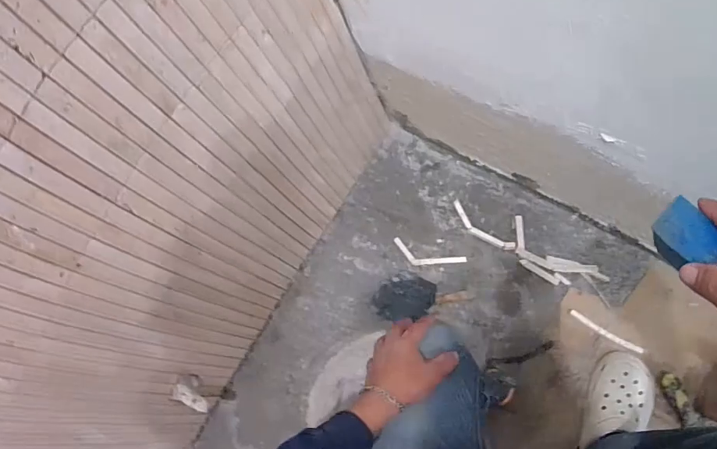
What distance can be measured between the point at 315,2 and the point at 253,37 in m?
0.11

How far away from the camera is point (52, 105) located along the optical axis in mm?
353

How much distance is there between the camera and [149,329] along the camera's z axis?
0.62m

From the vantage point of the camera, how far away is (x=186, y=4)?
1.392 ft

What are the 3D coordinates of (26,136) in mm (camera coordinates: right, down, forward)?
(-291, -72, 345)

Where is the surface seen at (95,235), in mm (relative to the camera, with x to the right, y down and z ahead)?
(-284, 14, 466)

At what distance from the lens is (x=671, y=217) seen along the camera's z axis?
33.5 cm

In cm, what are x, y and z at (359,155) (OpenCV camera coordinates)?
(0.2, -12.8, 89.1)

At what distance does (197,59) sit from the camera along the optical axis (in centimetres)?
47.4

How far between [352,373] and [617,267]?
1.620 ft

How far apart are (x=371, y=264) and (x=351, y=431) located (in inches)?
17.11

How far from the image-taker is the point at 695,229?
0.32m

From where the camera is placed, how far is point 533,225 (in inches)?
32.45

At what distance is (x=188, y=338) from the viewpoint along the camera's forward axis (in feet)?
2.30

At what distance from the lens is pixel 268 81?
1.914 feet

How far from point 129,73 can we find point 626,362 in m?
0.80
